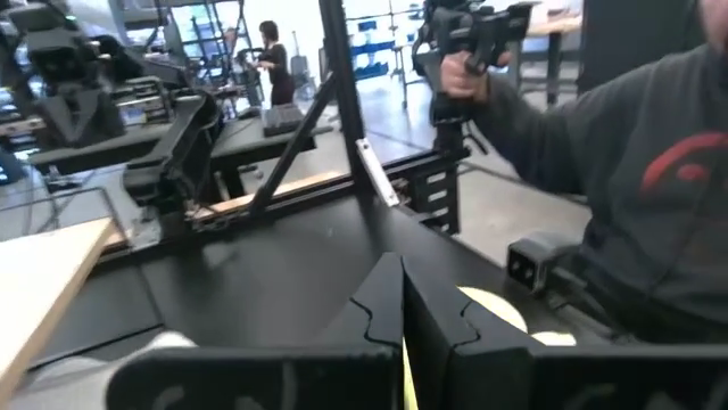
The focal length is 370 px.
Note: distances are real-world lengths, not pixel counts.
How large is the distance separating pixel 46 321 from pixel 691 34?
1621 millimetres

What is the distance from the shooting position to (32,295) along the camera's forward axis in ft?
0.89

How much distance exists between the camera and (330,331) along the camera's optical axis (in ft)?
0.20

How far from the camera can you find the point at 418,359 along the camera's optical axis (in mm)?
83

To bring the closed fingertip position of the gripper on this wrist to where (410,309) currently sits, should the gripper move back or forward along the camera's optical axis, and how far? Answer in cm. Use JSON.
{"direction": "back", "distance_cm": 2.4}

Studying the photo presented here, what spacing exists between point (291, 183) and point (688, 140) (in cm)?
69.7

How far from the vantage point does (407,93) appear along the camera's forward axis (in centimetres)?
533.0

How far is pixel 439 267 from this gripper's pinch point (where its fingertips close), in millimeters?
367

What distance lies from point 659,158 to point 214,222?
0.76 meters

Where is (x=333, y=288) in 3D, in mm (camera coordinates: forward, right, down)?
(458, -41, 99)

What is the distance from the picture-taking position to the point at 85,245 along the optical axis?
13.45 inches

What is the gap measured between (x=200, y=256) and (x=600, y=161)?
0.75 m

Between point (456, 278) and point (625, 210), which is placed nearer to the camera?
point (456, 278)

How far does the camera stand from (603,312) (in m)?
0.34

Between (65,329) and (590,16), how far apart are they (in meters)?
1.86

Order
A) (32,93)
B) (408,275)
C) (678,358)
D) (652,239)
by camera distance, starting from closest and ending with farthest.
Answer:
1. (678,358)
2. (408,275)
3. (32,93)
4. (652,239)

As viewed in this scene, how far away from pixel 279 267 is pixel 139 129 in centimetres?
74.7

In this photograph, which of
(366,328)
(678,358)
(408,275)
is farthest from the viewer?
(408,275)

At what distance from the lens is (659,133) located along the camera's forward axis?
23.03 inches

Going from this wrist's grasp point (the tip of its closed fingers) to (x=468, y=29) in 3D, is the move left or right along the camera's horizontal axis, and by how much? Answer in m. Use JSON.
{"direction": "right", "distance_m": 0.151}

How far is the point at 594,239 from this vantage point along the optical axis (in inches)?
30.13

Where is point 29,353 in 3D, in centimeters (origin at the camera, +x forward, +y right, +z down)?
(21.9, -20.3, 8.7)

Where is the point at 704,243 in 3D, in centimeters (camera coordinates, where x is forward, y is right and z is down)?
(54.3, 50.3, 5.1)

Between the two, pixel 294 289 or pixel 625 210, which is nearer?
pixel 294 289

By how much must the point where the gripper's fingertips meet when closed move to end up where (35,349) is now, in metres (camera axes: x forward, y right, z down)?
(0.116, -0.215, 0.068)

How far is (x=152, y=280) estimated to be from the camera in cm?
54.5

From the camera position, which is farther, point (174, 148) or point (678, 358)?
point (174, 148)
